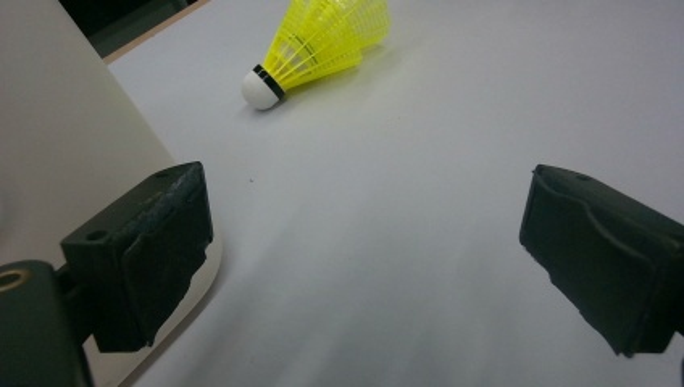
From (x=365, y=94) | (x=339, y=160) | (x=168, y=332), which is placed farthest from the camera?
(x=365, y=94)

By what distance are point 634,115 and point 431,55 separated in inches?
5.04

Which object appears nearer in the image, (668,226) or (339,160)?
(668,226)

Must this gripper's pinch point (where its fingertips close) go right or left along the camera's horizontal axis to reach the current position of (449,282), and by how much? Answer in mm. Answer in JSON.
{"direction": "right", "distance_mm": 38}

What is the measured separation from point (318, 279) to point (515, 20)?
0.242m

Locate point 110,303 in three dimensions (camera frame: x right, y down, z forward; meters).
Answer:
(-0.044, 0.021, 0.066)

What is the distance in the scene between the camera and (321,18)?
24.0 centimetres

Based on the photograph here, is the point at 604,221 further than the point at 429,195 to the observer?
No

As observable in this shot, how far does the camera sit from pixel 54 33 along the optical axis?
0.096m

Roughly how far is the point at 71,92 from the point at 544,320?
167 millimetres

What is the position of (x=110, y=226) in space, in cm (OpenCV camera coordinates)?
(-4.5, 0.6, 6.7)

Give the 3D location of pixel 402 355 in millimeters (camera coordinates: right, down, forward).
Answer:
(21, 57, 124)

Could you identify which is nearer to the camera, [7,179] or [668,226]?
[668,226]

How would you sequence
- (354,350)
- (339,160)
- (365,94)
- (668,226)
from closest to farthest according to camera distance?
(668,226) < (354,350) < (339,160) < (365,94)

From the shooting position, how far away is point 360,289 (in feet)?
0.472

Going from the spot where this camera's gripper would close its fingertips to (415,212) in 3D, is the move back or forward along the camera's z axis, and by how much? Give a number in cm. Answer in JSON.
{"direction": "forward", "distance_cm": 5.6}

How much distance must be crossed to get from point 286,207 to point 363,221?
0.142 ft

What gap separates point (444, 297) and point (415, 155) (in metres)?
0.081

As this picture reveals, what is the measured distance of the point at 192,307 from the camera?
0.153m

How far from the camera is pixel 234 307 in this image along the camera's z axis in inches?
5.94

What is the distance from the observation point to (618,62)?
0.203 m

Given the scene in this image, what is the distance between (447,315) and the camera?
0.424 ft

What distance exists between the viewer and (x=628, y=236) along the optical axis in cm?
6.3

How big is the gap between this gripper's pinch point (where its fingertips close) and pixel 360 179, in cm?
7.8

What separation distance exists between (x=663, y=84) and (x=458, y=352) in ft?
0.599

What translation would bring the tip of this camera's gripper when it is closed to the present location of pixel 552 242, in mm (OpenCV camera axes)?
(44, 16, -27)

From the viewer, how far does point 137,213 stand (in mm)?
71
